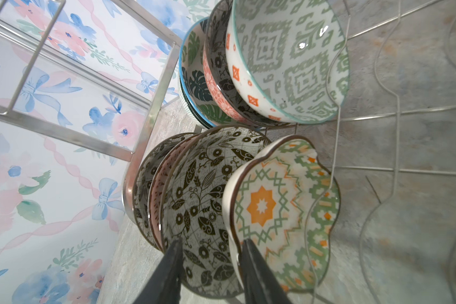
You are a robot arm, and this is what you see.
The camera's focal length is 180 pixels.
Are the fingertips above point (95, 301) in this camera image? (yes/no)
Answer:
Yes
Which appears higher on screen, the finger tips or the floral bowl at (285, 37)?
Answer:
The floral bowl at (285, 37)
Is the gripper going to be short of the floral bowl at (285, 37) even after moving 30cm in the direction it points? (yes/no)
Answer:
No
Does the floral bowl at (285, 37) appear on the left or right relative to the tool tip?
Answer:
Right
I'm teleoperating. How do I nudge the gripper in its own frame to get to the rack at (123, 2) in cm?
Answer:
Left: 9.9cm, up: 13.5cm, forward: 19.5cm
